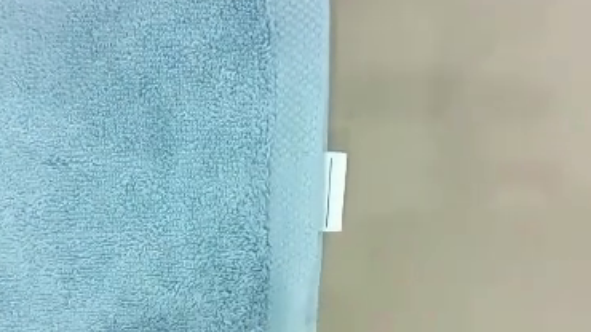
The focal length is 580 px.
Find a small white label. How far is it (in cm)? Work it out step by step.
Position in the image: (336, 195)
Edges: (333, 232), (336, 152)
Span in the image = sqrt((336 - 333)^2 + (232 - 152)^2) = 80 px
True span: about 3.1 cm
Distance = focal length * true span / span in the image = 580 * 3.1 / 80 = 22.5 cm
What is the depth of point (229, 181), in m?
0.21
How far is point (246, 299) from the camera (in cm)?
22.2
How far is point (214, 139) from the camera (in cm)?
20.0
